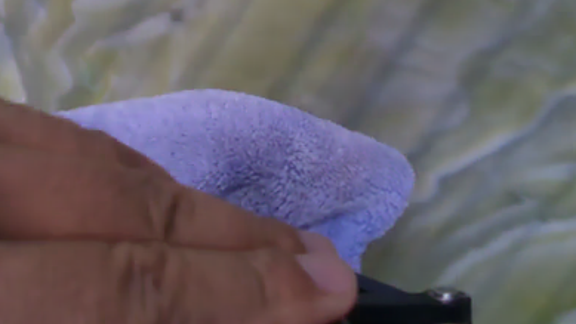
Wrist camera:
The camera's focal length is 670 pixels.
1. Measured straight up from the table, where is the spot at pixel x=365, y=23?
0.0 centimetres
